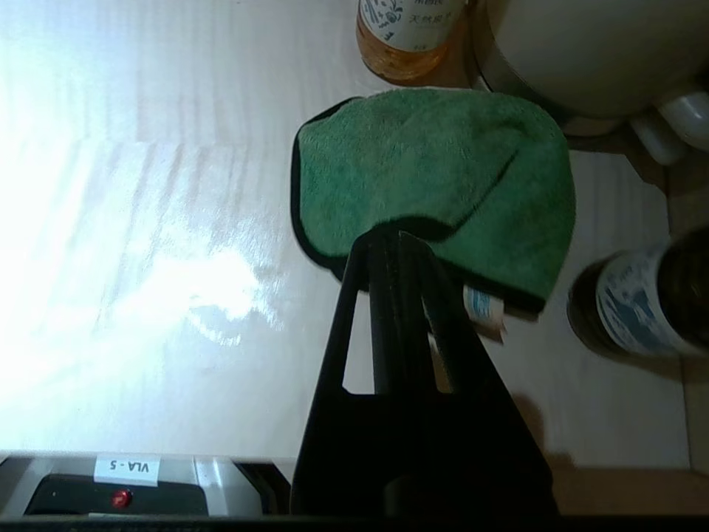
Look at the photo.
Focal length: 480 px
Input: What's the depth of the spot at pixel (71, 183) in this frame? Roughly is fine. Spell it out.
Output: twelve inches
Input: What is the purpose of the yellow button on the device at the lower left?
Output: The button is red, not yellow; its purpose is unclear.
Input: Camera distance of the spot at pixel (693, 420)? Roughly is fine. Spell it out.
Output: twelve inches
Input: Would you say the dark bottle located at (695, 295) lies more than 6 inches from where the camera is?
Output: yep
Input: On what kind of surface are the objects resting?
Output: They are resting on a pale, glossy surface with a faint wood-like grain.
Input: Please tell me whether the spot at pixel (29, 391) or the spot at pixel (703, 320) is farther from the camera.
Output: the spot at pixel (29, 391)
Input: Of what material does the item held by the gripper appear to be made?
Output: It appears to be made of a soft, fuzzy fabric, such as microfibre or terry cloth.
